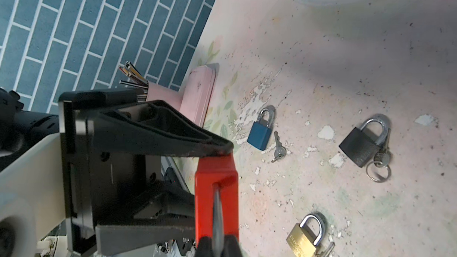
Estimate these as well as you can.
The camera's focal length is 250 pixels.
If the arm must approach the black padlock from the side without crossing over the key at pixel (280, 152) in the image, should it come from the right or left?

right

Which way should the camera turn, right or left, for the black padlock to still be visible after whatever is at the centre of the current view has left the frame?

right

